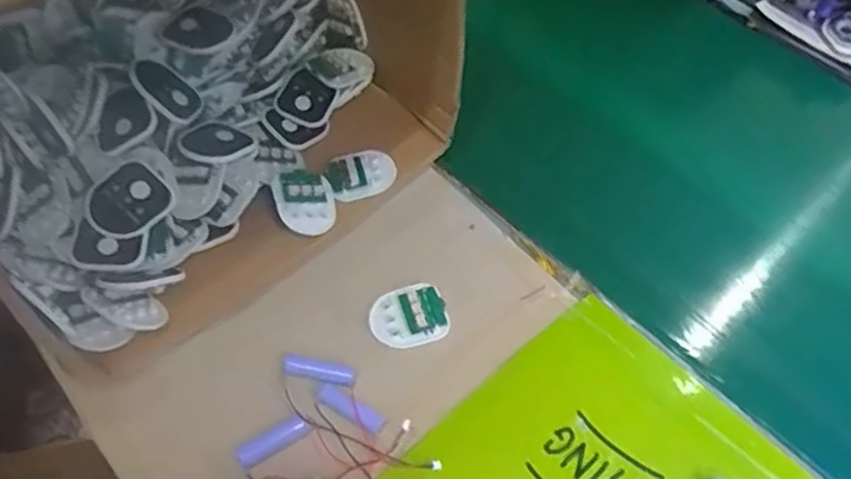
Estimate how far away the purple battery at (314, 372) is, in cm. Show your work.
Edges: (282, 363), (355, 376)
True size ≈ 5.2 cm
Size in pixels = √((355 − 282)² + (376 − 363)²) = 74 px
Focal length ≈ 690 px
Distance = focal length × true size / size in pixels = 690 × 5.2 / 74 = 48.5 cm
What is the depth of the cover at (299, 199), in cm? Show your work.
Edges: (273, 201), (335, 201)
True size ≈ 5.0 cm
Size in pixels = 335 − 273 = 62 px
Distance = focal length × true size / size in pixels = 690 × 5.0 / 62 = 55.6 cm
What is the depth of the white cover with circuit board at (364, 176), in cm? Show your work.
Edges: (328, 182), (396, 165)
True size ≈ 5.9 cm
Size in pixels = √((396 − 328)² + (182 − 165)²) = 70 px
Distance = focal length × true size / size in pixels = 690 × 5.9 / 70 = 58.2 cm
